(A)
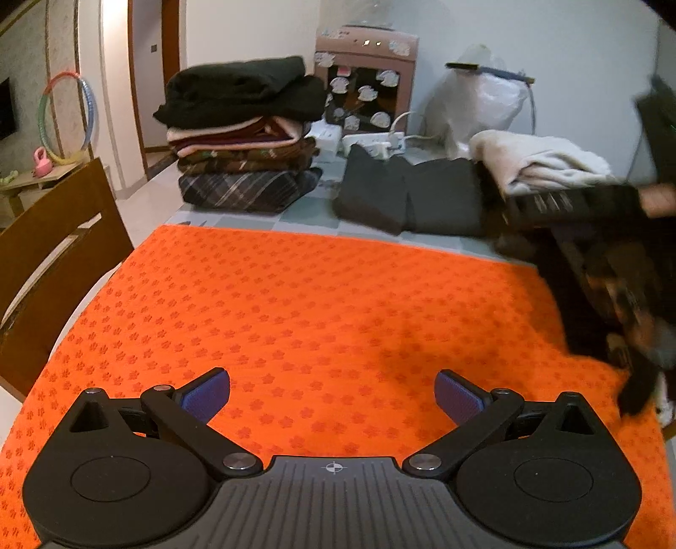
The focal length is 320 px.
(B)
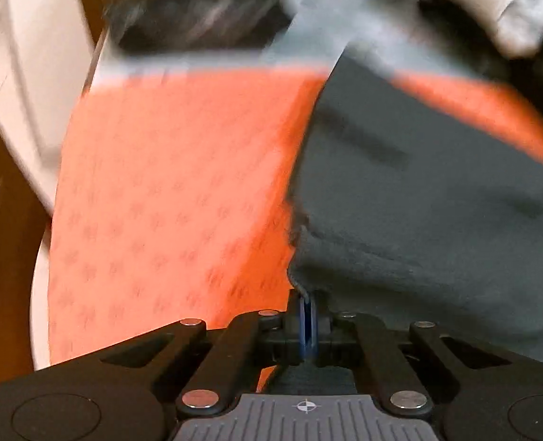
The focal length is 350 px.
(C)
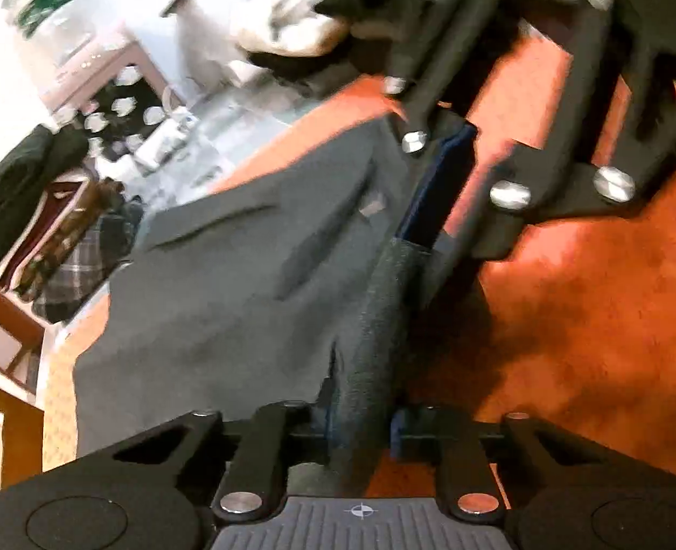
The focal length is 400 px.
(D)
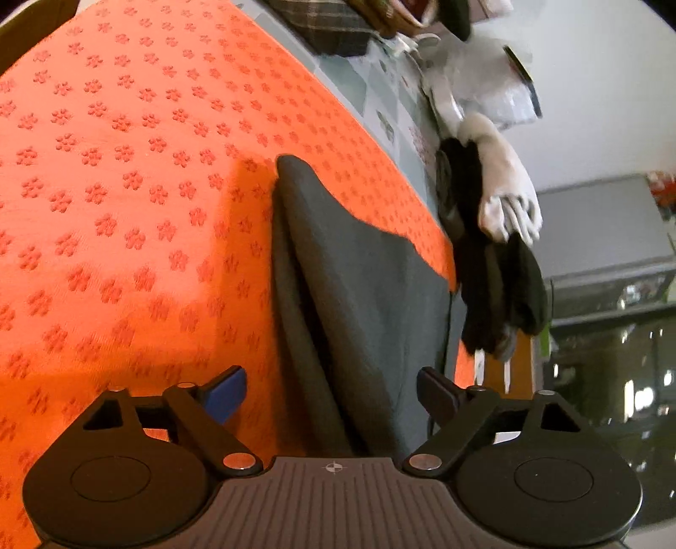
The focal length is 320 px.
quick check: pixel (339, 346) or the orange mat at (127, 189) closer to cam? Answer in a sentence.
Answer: Weighing pixel (339, 346) against the orange mat at (127, 189) for camera distance, the nearer is the orange mat at (127, 189).
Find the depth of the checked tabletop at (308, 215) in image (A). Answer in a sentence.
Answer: The checked tabletop at (308, 215) in image (A) appears at a camera distance of 20.1 inches.
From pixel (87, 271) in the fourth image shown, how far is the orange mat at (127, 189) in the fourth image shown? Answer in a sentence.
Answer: The distance from pixel (87, 271) in the fourth image shown to the orange mat at (127, 189) in the fourth image shown is 1.9 inches.
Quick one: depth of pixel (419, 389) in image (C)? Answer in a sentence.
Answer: From where the picture was taken, pixel (419, 389) in image (C) is about 8.1 inches away.
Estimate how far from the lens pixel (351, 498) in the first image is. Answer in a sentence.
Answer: From where the picture was taken, pixel (351, 498) in the first image is about 2.0 inches away.
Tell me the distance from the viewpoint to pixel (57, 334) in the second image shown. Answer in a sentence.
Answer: The range from the camera to pixel (57, 334) in the second image shown is 6.6 inches.
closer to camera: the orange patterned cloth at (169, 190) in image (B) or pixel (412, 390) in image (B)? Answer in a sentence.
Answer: For the orange patterned cloth at (169, 190) in image (B) versus pixel (412, 390) in image (B), closer to the camera is pixel (412, 390) in image (B).
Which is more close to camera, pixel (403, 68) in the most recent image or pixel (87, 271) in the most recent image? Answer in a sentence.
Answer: Out of pixel (403, 68) in the most recent image and pixel (87, 271) in the most recent image, closest to the camera is pixel (87, 271) in the most recent image.
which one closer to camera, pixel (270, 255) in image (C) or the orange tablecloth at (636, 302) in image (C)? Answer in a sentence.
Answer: Of pixel (270, 255) in image (C) and the orange tablecloth at (636, 302) in image (C), the one in front from the camera's view is the orange tablecloth at (636, 302) in image (C).
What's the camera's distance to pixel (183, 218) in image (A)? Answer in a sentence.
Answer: Seen from the camera, pixel (183, 218) in image (A) lies at a depth of 19.2 inches.
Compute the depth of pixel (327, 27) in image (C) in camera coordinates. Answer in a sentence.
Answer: Relative to the camera, pixel (327, 27) in image (C) sits at a depth of 19.0 inches.
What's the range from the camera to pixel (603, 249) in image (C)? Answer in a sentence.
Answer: Pixel (603, 249) in image (C) has a depth from the camera of 8.0 inches.
